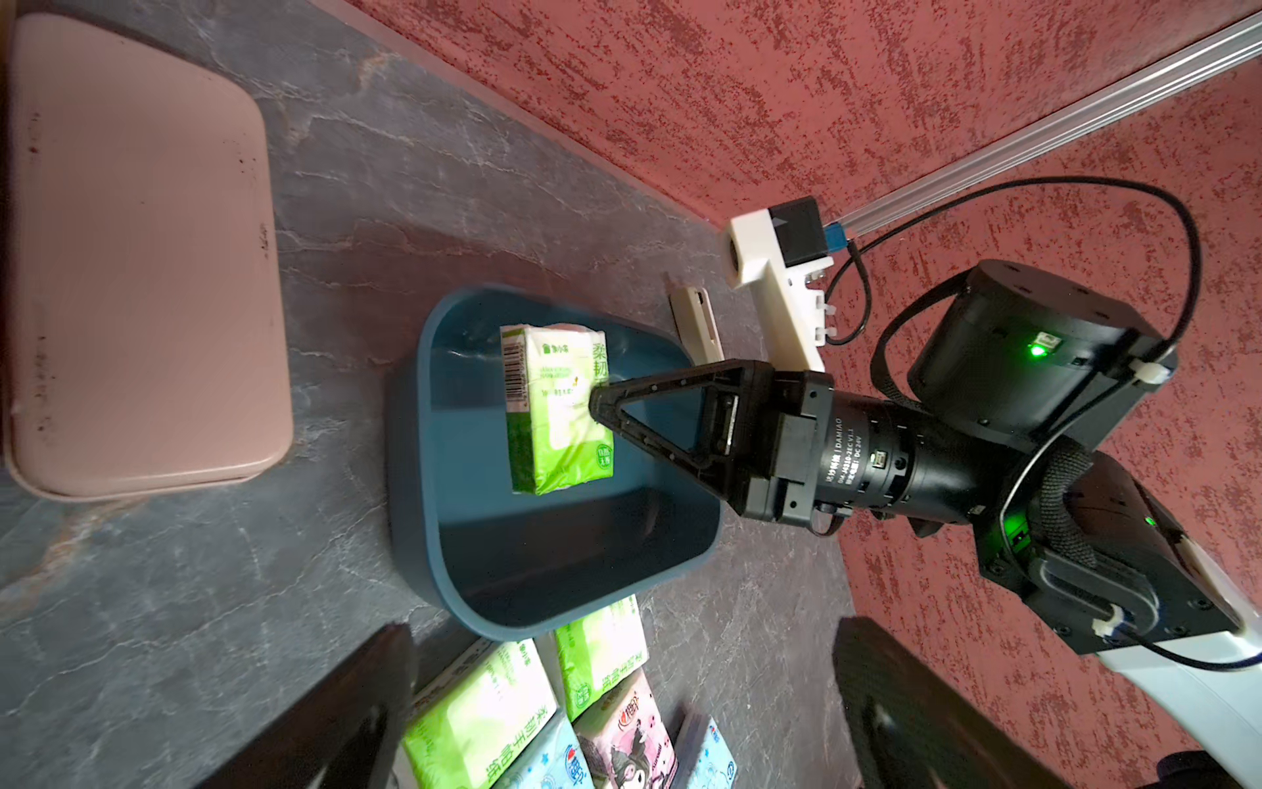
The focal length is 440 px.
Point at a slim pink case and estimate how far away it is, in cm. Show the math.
Location: (138, 258)
Endpoints: (145, 44), (149, 494)
Size in pixels = √((149 - 145)² + (494 - 44)²) = 450 px
True size ≈ 16.4 cm
Depth = focal length × true size / size in pixels = 440 × 16.4 / 450 = 16.0 cm
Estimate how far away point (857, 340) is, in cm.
77.8
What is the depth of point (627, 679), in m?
0.298
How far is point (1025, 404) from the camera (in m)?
0.185
